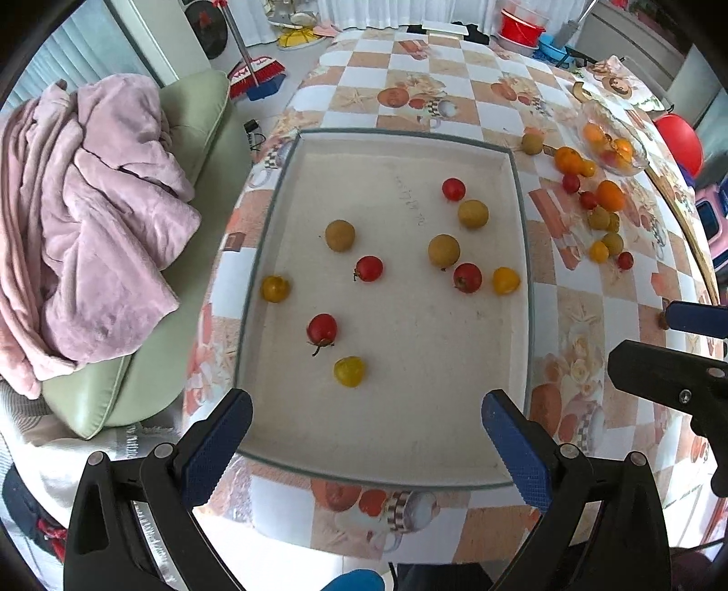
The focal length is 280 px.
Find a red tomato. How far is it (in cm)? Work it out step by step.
Location: (322, 328)
Opposite edges: (317, 315), (327, 346)
Size in the image = √((327 − 317)² + (346 − 315)²) = 33 px
True size ≈ 2.3 cm
Distance from the camera = focal length × true size / size in the image = 280 × 2.3 / 33 = 19.5 cm
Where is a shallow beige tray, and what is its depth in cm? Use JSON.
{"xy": [455, 455], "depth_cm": 18.9}
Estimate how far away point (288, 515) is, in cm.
18.6
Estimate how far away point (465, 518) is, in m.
0.17
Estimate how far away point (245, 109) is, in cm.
111.1
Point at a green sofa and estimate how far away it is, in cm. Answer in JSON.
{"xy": [205, 118], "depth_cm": 48.6}
